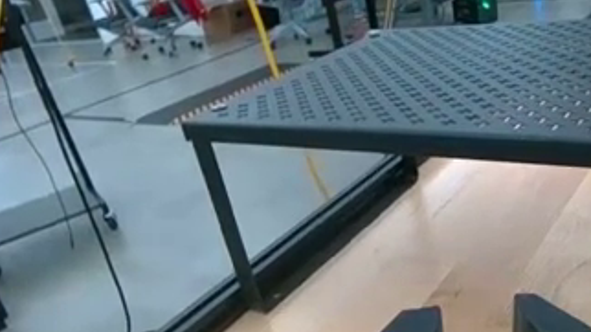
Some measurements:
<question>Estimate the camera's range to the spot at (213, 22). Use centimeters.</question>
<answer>About 426 cm.</answer>
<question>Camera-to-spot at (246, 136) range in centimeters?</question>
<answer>About 32 cm.</answer>
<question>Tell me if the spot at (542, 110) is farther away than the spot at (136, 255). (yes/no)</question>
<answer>No.</answer>
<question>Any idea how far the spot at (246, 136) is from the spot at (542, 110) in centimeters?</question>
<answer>About 15 cm.</answer>
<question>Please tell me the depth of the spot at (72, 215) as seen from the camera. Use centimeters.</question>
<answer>About 263 cm.</answer>
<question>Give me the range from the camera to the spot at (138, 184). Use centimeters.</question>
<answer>About 302 cm.</answer>
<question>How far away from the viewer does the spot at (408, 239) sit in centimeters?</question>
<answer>About 44 cm.</answer>
